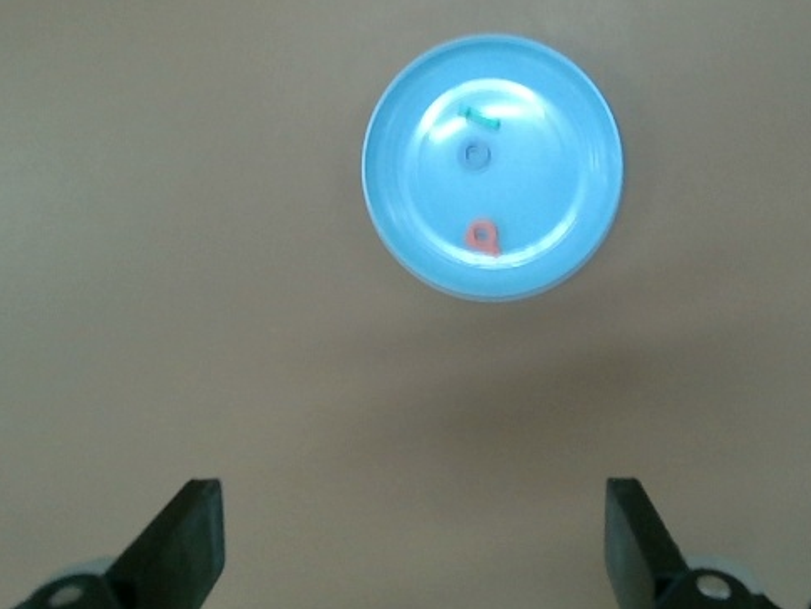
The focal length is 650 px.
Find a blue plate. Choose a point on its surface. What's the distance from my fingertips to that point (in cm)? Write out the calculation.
Where the fingertips would meet: pixel (416, 492), depth ≈ 16.4 cm
Blue plate: pixel (495, 160), depth ≈ 50.4 cm
Forward = object depth - fingertip depth = 50.4 - 16.4 = 34.0 cm
Right of the fingertips ≈ 3.9 cm
Down from the fingertips ≈ -12.9 cm
Total distance = √(forward² + right² + down²) = √(34.0² + 3.9² + (-12.9)²) = 36.6 cm
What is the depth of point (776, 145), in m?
0.491
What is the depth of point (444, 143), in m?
0.506
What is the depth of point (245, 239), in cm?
54.2
